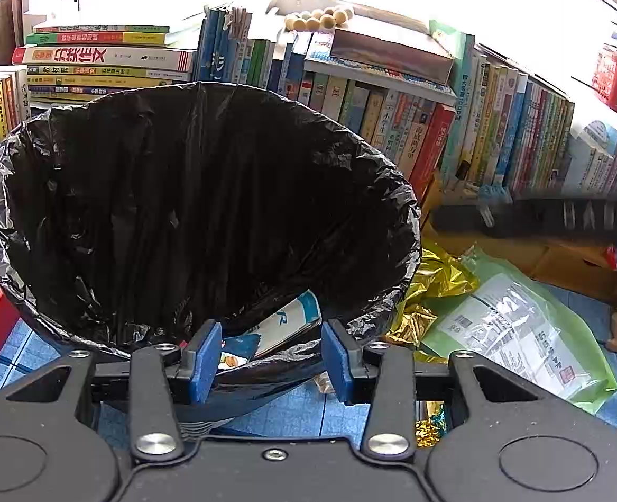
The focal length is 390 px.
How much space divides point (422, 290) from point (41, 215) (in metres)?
0.415

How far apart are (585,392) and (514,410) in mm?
438

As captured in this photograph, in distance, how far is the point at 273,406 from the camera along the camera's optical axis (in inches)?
14.72

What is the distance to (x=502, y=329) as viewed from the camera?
1.414 ft

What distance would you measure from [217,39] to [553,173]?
547 mm

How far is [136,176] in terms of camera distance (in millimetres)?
327

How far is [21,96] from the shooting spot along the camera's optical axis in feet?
1.281

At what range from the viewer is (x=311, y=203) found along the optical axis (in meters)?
0.340

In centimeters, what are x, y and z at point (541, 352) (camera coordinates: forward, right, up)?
(41.7, 29.1, -12.7)

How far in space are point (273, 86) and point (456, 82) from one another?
0.244 metres

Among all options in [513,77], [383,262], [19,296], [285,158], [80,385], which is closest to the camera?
[80,385]

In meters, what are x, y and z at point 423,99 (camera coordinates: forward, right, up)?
(0.480, 0.154, 0.196)

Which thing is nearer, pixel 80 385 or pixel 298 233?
pixel 80 385

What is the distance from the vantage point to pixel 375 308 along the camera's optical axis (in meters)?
0.184

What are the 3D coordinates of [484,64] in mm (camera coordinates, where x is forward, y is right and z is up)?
(465, 248, 252)

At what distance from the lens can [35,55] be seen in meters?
0.407

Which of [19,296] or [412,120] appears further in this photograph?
[412,120]

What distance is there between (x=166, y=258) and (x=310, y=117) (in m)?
0.184

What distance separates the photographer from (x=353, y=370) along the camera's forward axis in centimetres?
10.1

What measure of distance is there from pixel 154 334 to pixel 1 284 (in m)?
0.217

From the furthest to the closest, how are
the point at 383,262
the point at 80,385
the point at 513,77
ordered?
the point at 513,77
the point at 383,262
the point at 80,385

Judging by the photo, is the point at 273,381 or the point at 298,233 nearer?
the point at 273,381

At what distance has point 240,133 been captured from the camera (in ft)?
1.119
